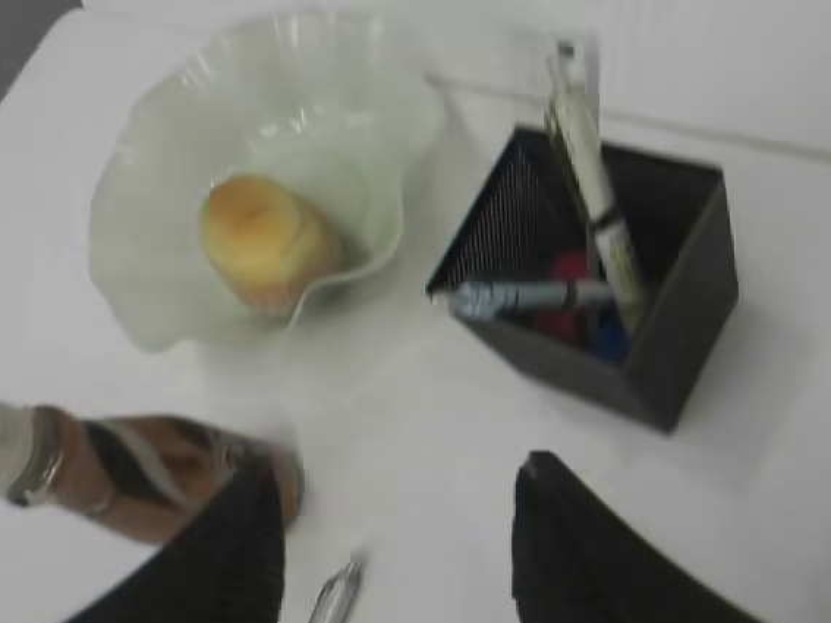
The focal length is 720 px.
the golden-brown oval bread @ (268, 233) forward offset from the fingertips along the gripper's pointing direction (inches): 8.7
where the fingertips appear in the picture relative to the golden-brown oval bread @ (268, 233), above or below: below
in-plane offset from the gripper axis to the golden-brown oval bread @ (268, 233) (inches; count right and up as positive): [-2.1, -1.0]
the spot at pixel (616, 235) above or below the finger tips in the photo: above
